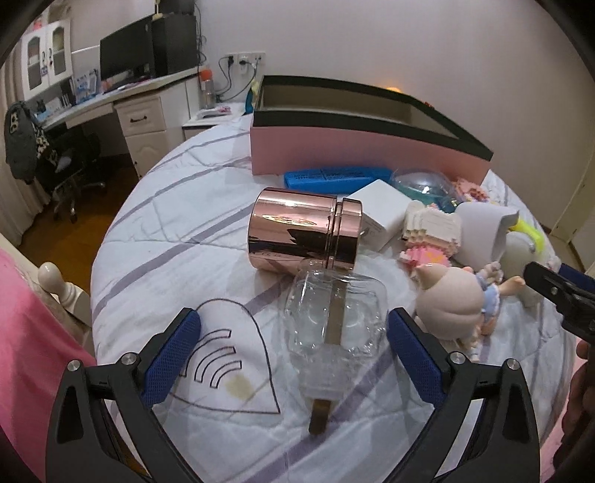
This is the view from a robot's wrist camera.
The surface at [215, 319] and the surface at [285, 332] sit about 0.035 meters from each other.
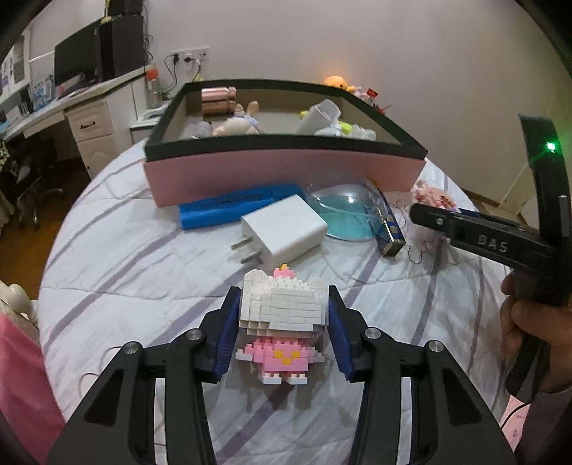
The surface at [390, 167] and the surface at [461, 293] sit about 0.142 meters from each other.
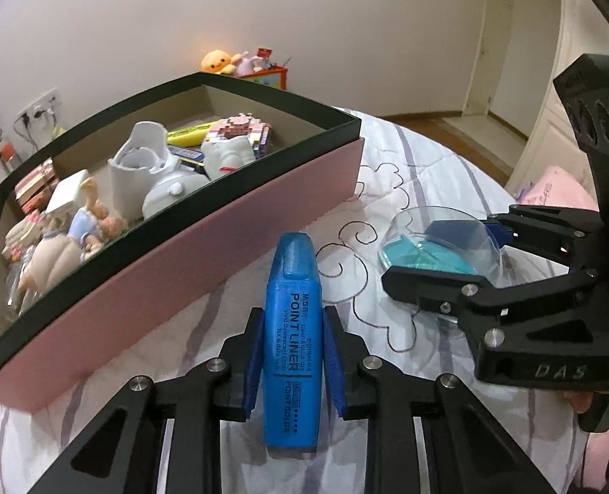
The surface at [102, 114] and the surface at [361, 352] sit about 0.308 meters from each other.
